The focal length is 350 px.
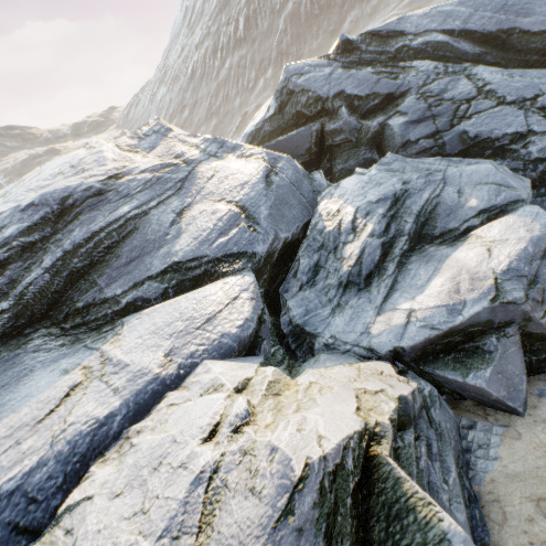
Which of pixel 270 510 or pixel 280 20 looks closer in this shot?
pixel 270 510

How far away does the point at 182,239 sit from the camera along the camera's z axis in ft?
30.3

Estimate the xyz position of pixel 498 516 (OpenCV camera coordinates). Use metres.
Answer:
(3.28, 3.56, 5.11)

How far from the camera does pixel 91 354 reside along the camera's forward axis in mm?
7300

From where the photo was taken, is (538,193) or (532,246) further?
(538,193)

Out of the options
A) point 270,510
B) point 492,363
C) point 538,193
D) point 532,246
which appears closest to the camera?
point 270,510

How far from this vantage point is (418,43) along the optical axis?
46.5ft

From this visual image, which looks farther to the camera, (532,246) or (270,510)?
(532,246)

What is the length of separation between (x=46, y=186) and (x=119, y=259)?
16.2ft

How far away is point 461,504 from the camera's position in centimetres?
475

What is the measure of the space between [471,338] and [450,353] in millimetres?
463

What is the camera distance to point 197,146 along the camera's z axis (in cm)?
1261

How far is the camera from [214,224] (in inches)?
365

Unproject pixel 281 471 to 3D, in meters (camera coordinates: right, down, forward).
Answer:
(0.08, 1.74, 3.09)

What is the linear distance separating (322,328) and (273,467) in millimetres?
5028

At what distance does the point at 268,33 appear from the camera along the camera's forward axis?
2933 inches

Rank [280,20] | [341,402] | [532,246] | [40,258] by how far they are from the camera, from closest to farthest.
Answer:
[341,402], [532,246], [40,258], [280,20]

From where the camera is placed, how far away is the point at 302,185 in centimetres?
1102

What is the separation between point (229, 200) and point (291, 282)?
9.41 feet

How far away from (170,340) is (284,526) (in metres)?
4.22

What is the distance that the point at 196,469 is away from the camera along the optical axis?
3649mm

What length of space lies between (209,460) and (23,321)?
25.4ft

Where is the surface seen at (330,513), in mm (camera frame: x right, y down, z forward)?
(504, 2108, 3080)
